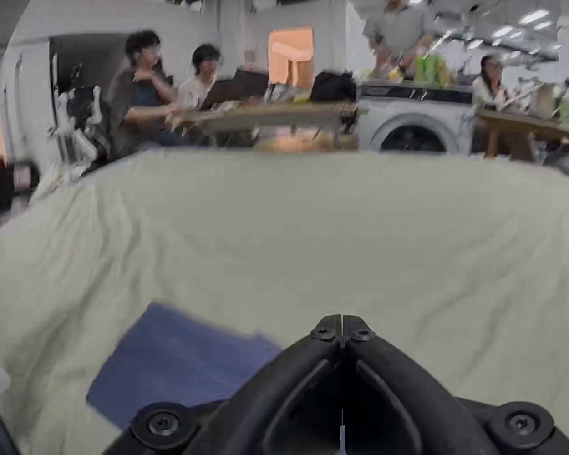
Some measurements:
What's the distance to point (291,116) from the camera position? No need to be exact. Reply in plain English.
Its depth is about 115 cm.

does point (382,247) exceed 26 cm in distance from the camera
yes

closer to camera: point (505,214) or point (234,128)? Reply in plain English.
Point (505,214) is closest.

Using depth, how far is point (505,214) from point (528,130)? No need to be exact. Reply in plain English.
Just about 92 cm.

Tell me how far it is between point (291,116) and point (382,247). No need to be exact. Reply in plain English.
I get 97 cm.

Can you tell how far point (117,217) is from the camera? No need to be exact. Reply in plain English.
Point (117,217) sits about 54 cm away.

